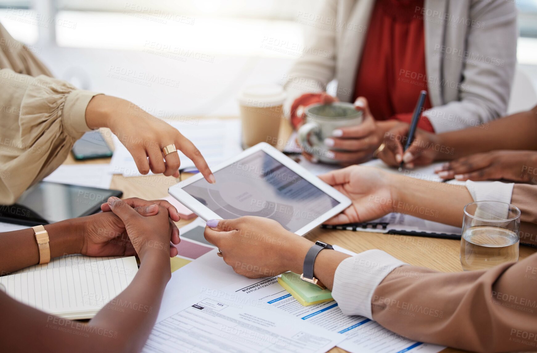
Query: Which thing is bigger actually, the black pen at (414, 124) or the white tablet at (263, 191)?
Result: the white tablet
Query: Can you estimate how wide the black pen at (414, 124) actually is?
Result: 0.011 meters
Query: Judging from the image, how far is the white sleeve cuff at (361, 280) from the black pen at (414, 124)?
Result: 0.434 meters
